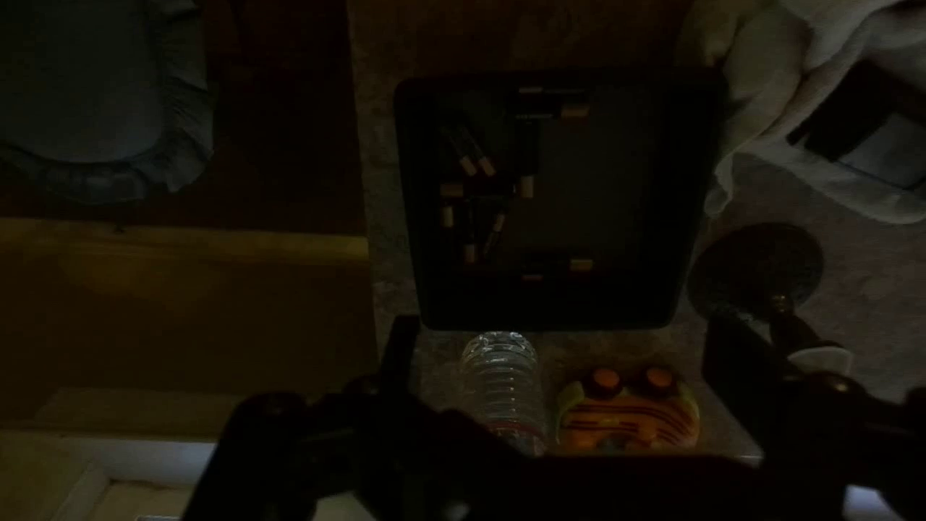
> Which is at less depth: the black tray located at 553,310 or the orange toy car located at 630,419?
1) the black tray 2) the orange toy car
1) the black tray
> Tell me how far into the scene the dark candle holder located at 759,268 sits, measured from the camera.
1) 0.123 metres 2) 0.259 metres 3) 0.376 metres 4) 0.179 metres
3) 0.376 metres
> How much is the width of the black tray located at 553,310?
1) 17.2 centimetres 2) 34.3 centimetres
1) 17.2 centimetres
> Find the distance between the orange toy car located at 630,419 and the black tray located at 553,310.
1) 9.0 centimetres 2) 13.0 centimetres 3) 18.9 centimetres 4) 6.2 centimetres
2) 13.0 centimetres
